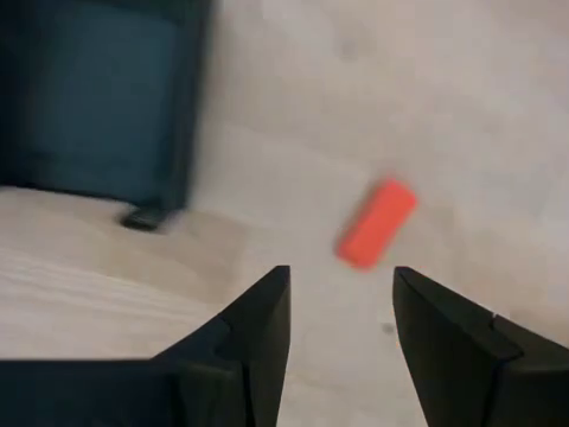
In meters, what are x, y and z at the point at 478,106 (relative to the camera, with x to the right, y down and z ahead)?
(0.104, -0.057, 0.199)

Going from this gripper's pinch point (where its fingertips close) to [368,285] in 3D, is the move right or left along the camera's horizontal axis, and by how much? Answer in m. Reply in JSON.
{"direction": "right", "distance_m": 0.033}

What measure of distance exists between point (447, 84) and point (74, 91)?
0.185m

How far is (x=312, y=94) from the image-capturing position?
0.193 meters

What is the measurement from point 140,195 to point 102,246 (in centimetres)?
3.6

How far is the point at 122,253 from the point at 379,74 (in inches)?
6.41

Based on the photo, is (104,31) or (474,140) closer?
(104,31)

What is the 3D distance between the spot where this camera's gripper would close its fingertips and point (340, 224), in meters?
0.103

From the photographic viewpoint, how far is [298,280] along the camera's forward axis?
8.48 inches

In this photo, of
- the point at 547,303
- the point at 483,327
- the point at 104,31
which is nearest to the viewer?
the point at 483,327

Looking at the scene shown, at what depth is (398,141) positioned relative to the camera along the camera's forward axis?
20.1cm

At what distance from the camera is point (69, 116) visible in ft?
0.610

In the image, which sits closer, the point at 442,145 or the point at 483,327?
the point at 483,327

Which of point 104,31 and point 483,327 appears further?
point 104,31

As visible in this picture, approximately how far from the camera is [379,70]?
192mm

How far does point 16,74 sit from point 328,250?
17.4 centimetres

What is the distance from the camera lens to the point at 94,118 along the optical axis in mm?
187

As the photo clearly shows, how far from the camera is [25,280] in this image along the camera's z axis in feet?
0.672

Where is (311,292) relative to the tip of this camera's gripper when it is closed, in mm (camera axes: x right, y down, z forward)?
(0, 26, 109)

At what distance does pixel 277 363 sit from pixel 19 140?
174mm

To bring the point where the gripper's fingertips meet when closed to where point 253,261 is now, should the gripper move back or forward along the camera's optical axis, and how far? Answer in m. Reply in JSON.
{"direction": "forward", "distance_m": 0.103}

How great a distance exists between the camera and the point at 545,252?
0.222 metres

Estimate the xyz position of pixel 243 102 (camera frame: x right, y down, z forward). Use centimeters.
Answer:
(-2.0, -5.5, 19.2)

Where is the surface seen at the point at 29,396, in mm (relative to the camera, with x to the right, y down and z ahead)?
(-24, 17, 36)

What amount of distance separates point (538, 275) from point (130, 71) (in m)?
0.254

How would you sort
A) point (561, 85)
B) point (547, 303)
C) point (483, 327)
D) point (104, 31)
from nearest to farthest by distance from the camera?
point (483, 327), point (104, 31), point (561, 85), point (547, 303)

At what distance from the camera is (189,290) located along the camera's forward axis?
8.37 inches
